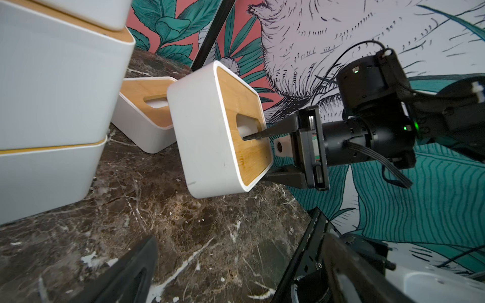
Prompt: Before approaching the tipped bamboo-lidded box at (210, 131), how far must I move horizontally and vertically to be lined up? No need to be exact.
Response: Left: 3 centimeters, up: 3 centimeters

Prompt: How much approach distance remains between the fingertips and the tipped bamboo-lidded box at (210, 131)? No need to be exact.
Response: 8 centimeters

